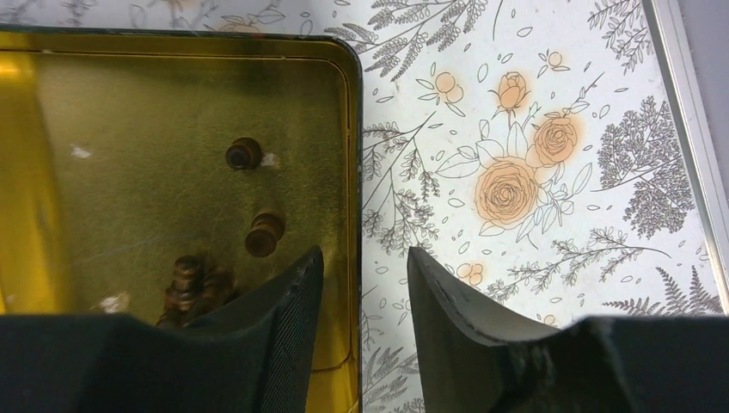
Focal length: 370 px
L/R of the gold tin at pixel (129, 129) w.r.t. gripper ... Left.
the gold tin at pixel (129, 129) along-axis offset from the fingertips ... 5.8 centimetres.
